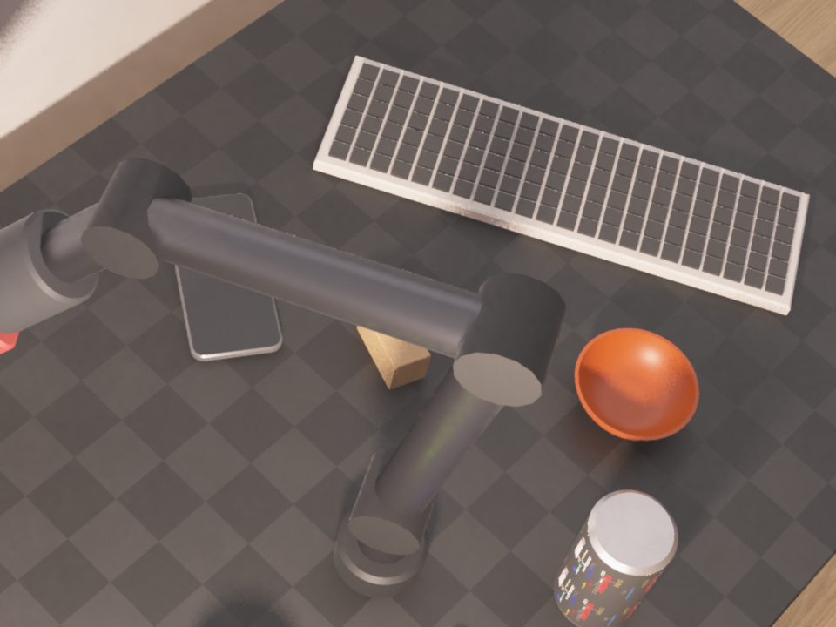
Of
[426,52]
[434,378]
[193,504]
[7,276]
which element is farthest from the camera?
[426,52]

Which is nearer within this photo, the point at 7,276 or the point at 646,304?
the point at 7,276

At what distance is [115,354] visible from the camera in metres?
1.305

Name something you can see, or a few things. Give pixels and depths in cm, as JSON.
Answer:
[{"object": "can", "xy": [615, 559], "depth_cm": 114.0}, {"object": "keyboard", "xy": [566, 184], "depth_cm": 144.3}]

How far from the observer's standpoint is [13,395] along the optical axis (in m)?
1.274

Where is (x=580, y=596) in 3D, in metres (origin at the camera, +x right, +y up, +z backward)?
(0.120, -0.209, -1.201)

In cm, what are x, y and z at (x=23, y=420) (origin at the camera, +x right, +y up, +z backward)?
(-30.7, -8.3, -126.4)

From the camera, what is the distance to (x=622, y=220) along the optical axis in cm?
143.1

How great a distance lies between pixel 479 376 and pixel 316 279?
11.9 cm

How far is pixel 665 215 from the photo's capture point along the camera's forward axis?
143.7cm

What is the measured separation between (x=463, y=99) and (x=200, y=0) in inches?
10.97

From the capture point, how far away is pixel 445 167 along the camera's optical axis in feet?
4.690

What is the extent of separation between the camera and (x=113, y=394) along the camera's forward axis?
128.7 centimetres

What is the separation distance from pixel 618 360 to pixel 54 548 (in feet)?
1.590

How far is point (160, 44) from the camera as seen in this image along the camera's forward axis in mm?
1543

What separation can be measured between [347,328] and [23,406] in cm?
26.9

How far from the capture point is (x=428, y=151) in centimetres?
144.0

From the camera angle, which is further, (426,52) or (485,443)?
(426,52)
